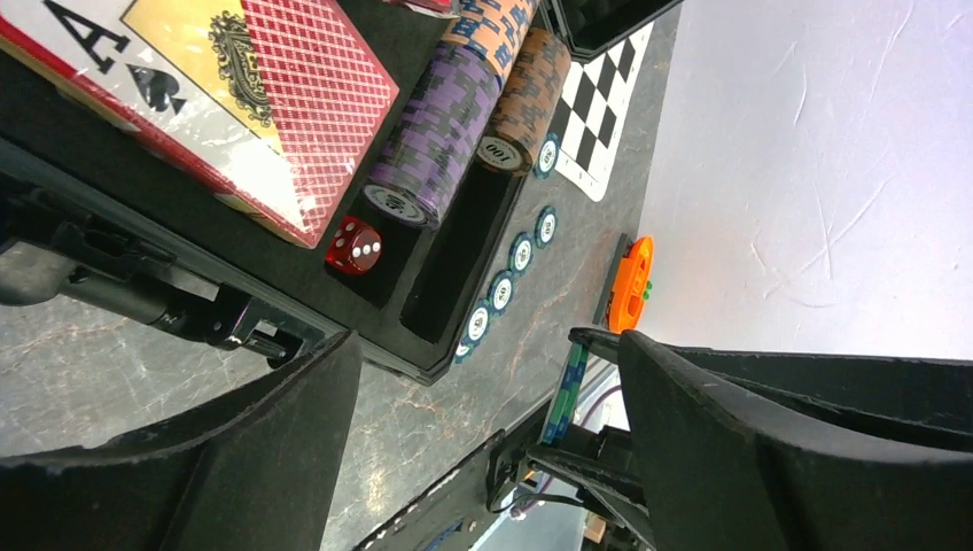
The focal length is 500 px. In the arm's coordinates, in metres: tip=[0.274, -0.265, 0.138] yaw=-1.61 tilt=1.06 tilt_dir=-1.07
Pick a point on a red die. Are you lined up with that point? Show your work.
Red die: pixel (356, 243)
Going straight down, the gripper lands at: (342, 290)
Error right in the image: about 0.015 m
Error up in the image: about 0.013 m
Image right, in the arm's axes = (cos(yaw), sin(yaw)) = (cos(-1.61), sin(-1.61)) = (-0.039, -0.999)
Image up, in the arm's axes = (-sin(yaw), cos(yaw)) = (0.999, -0.039)
Move = error right * image right + error up * image up = 0.015 * (-0.039, -0.999) + 0.013 * (0.999, -0.039) = (0.012, -0.015) m
New position = tip + move = (0.274, -0.265) + (0.012, -0.015) = (0.286, -0.280) m
Distance to move = sqrt(0.012^2 + (-0.015)^2) = 0.019 m
Lined up (within 0.02 m)? 0.019 < 0.02, so yes
